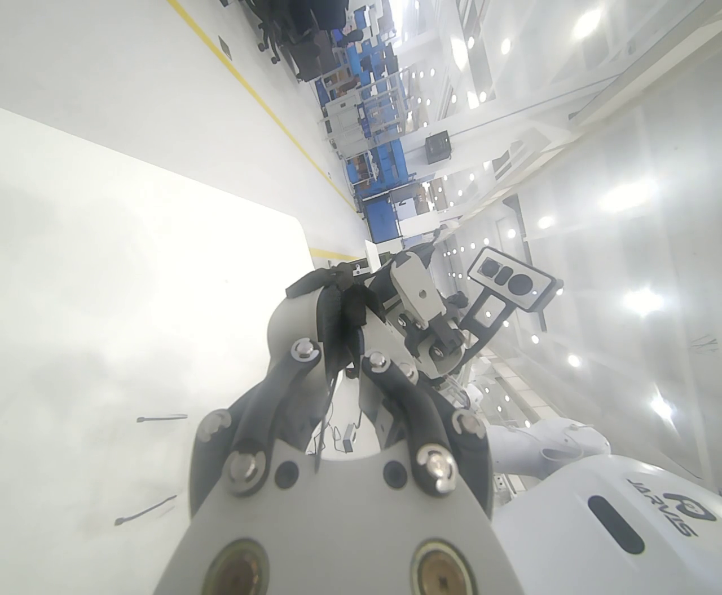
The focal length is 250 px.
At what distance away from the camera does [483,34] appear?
4.523m

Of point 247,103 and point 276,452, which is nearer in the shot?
point 276,452

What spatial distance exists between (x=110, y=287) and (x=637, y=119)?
231.56 inches

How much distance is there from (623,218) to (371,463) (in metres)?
5.683

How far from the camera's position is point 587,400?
4.762 metres

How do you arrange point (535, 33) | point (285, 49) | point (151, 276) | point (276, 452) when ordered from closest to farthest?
point (276, 452), point (151, 276), point (285, 49), point (535, 33)

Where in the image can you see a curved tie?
[145,512]

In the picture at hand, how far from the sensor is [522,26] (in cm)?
414.6

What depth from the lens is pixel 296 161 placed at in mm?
2899

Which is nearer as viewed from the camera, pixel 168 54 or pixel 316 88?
pixel 168 54

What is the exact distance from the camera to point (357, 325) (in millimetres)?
121

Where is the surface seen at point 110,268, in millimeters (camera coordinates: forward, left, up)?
(284, 267, 30)

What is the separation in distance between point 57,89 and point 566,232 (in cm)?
632.8

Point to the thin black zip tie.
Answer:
(323,428)

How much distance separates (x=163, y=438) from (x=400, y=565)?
0.354m

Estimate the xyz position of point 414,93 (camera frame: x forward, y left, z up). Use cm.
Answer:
(520.3, -138.5, 417.5)

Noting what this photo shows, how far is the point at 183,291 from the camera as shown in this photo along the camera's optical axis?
36.6 centimetres

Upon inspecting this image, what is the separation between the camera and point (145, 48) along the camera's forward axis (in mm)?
1214

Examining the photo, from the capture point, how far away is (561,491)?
0.374 meters
